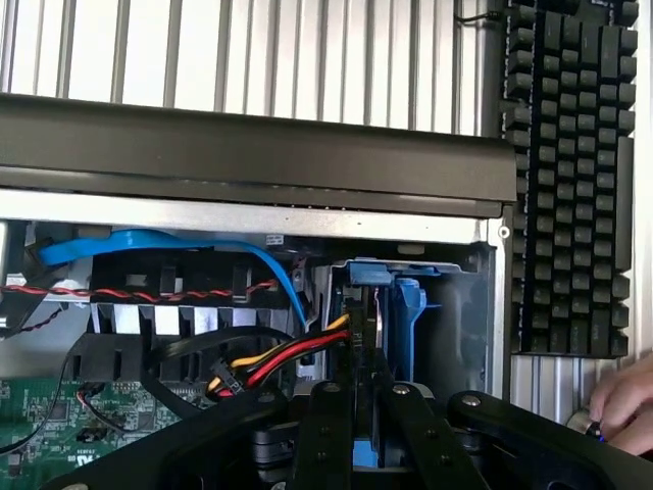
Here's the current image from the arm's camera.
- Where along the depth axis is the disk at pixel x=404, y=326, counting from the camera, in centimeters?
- around 20.2 centimeters
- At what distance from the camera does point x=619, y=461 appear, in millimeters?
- around 76 millimeters
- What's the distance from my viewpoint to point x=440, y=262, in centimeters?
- around 17.8 centimeters
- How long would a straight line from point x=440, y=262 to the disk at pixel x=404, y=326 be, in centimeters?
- around 4.2 centimeters
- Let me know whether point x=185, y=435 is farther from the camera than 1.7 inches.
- yes
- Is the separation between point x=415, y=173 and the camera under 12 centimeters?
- no
